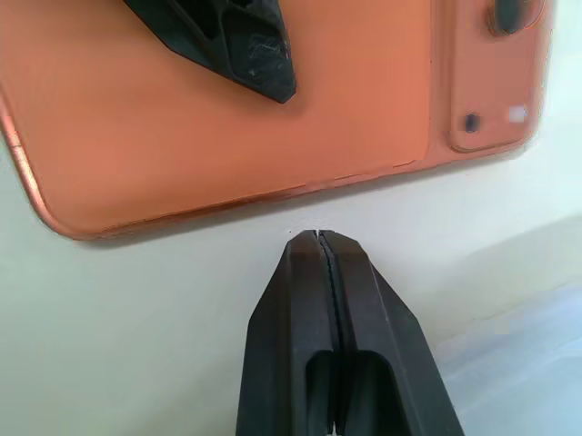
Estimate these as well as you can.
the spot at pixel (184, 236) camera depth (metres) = 0.095
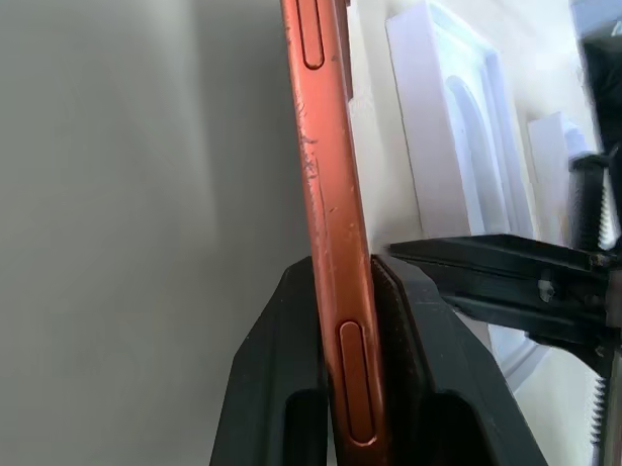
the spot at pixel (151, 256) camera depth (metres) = 0.084
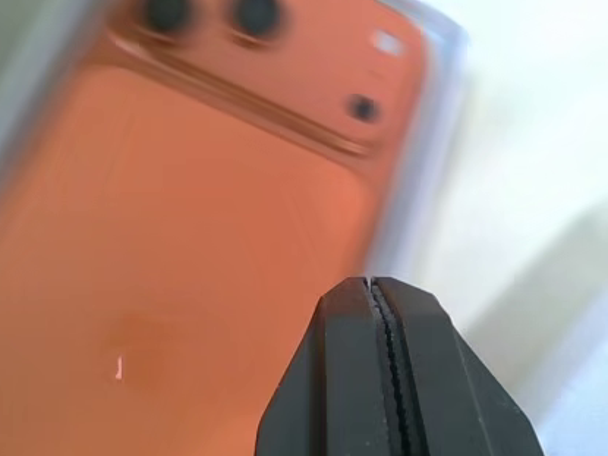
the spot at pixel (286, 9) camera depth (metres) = 0.144
